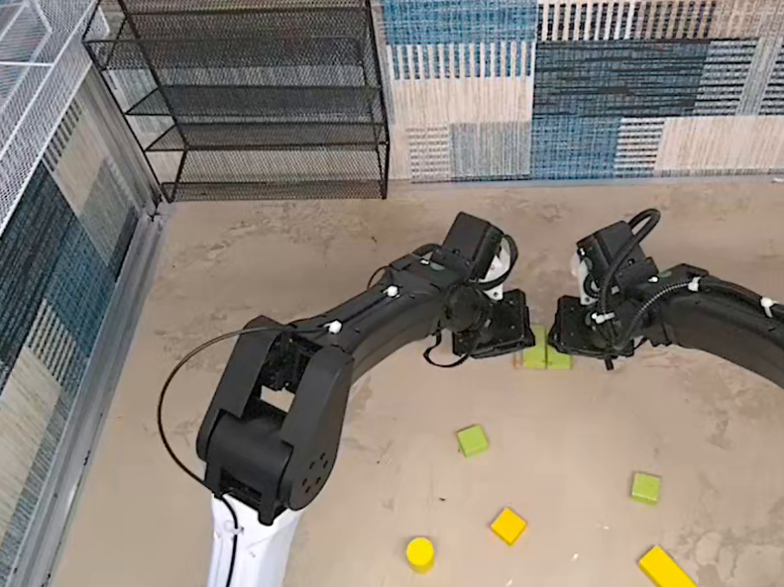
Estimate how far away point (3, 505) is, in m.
0.891
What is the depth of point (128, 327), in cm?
109.2
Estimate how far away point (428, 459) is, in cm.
94.2
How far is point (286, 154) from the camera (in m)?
1.217
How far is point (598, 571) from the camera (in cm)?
85.0
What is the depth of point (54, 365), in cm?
100.5
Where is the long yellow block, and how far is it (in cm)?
(657, 564), 84.6 cm
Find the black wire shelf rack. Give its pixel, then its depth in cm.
(233, 90), 112.6 cm
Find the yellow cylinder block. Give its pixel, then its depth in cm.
(422, 555), 83.2 cm
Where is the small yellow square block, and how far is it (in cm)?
(508, 526), 87.2 cm
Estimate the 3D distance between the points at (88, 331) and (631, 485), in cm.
79.4
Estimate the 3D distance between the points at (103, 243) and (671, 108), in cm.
89.4
